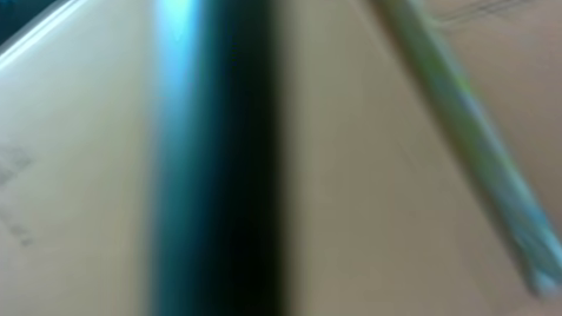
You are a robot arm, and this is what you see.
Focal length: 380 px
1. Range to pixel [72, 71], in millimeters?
Its depth is about 515 millimeters.
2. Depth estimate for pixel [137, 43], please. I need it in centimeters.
Pixel [137, 43] sits about 51.6 centimeters away.
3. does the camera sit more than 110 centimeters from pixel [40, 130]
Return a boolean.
False
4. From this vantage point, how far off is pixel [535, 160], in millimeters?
Close to 519 millimeters.
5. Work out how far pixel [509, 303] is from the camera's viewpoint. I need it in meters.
0.625 meters, roughly.
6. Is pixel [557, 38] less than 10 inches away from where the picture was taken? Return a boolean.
False
